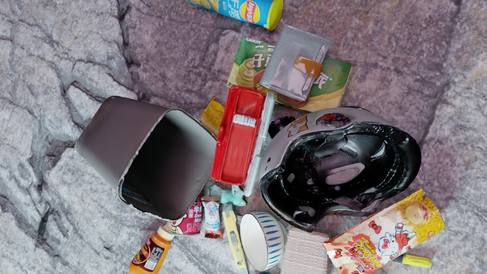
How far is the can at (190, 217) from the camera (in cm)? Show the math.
Edge pixels: (198, 195), (198, 234)
True size: about 8.6 cm
Apparent size = 234 - 195 = 39 px
Focal length: about 350 px
Depth = focal length * true size / apparent size = 350 * 8.6 / 39 = 77.2 cm
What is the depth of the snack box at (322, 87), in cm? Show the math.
Edge pixels: (233, 63), (345, 91)
True size: about 24.2 cm
Apparent size = sqrt((345 - 233)^2 + (91 - 63)^2) = 115 px
Depth = focal length * true size / apparent size = 350 * 24.2 / 115 = 73.7 cm
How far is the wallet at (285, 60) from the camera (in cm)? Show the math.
Edge pixels: (309, 32), (282, 95)
True size: about 13.3 cm
Apparent size = sqrt((309 - 282)^2 + (95 - 32)^2) = 69 px
Depth = focal length * true size / apparent size = 350 * 13.3 / 69 = 67.5 cm
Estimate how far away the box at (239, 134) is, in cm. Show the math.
Edge pixels: (253, 89), (229, 184)
True size: about 19.0 cm
Apparent size = sqrt((253 - 229)^2 + (184 - 89)^2) = 98 px
Depth = focal length * true size / apparent size = 350 * 19.0 / 98 = 67.9 cm
